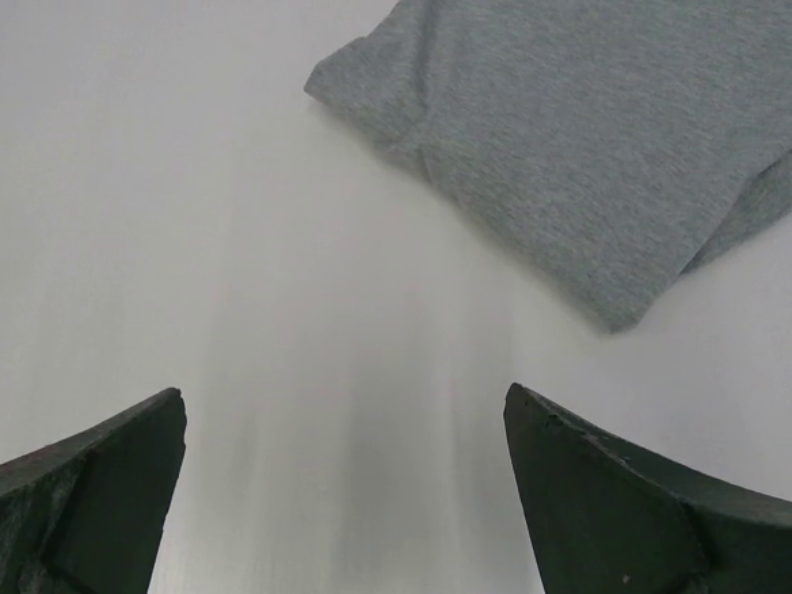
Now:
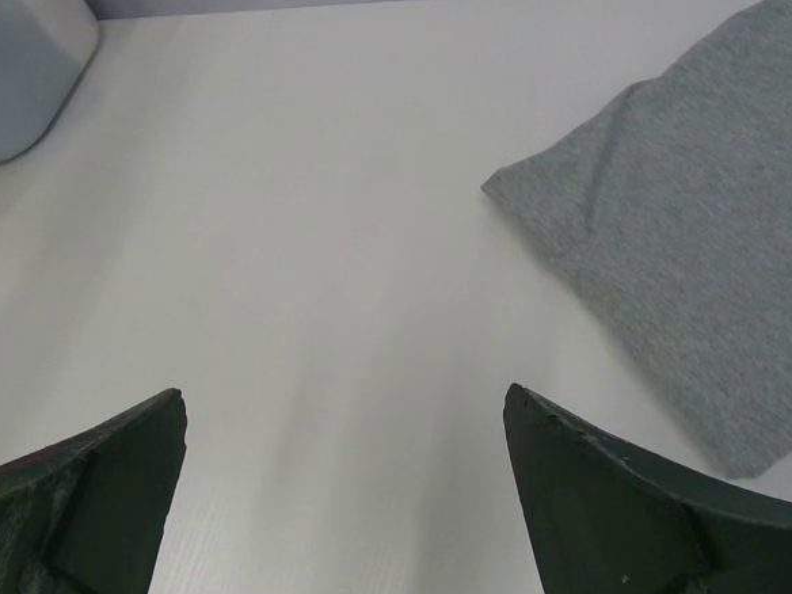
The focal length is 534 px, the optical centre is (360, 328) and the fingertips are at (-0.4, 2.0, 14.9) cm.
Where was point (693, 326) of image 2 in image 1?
[546, 178]
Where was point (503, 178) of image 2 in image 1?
[325, 71]
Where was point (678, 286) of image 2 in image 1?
[524, 141]
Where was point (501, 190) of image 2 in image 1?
[324, 85]
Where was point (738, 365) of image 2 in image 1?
[599, 209]
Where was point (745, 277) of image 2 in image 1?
[589, 121]
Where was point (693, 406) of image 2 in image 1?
[562, 263]
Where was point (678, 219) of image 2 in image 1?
[513, 76]
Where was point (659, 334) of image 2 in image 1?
[514, 195]
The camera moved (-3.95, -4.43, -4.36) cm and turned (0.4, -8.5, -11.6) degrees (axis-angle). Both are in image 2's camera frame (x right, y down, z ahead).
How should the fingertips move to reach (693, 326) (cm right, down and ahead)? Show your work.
Match in image 1: (546, 178)
Lens distortion: small
Corrected for the turn = (546, 178) rotated by (-0.4, 8.5, 11.6) degrees = (668, 223)
Disparity in y = 223 − 326 = -103 px
Pixels from centre = 223 − 328 = -105 px
Depth = (focal length × move down − pixels from centre × move ahead) ÷ disparity = (534 × (-4.43) − (-105) × (-4.36)) ÷ (-103) = (-2365.62 − 457.8) ÷ (-103) = -2823.42 ÷ (-103) = 27.4 cm
Right of the camera ≈ 17.3 cm
Down from the camera ≈ -0.1 cm
From the fingertips = (right, down, depth) − fingertips = (17.3, -0.1, 27.4) − (-0.4, 2.0, 14.9) = (17.7, -2.1, 12.5) cm
Would closing now pinch that exact spot? no
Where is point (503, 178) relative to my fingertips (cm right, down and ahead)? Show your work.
Match in image 1: (325, 71)
Lens distortion: small
Corrected for the turn = (325, 71) rotated by (-0.4, 8.5, 11.6) degrees = (456, 80)
Disparity in y = 80 − 178 = -98 px
Pixels from centre = 80 − 328 = -248 px
Depth = (focal length × move down − pixels from centre × move ahead) ÷ disparity = (534 × (-4.43) − (-248) × (-4.36)) ÷ (-98) = (-2365.62 − 1081.28) ÷ (-98) = -3446.9 ÷ (-98) = 35.2 cm
Right of the camera = (x − centre x) × depth ÷ focal length = (503 − 360) × 35.2 ÷ 534 = 9.4 cm
Down from the camera = (y − centre y) × depth ÷ focal length = (178 − 328) × 35.2 ÷ 534 = -9.9 cm
From the fingertips = (right, down, depth) − fingertips = (9.4, -9.9, 35.2) − (-0.4, 2.0, 14.9) = (9.8, -11.9, 20.3) cm
Would closing now pinch that exact spot? no
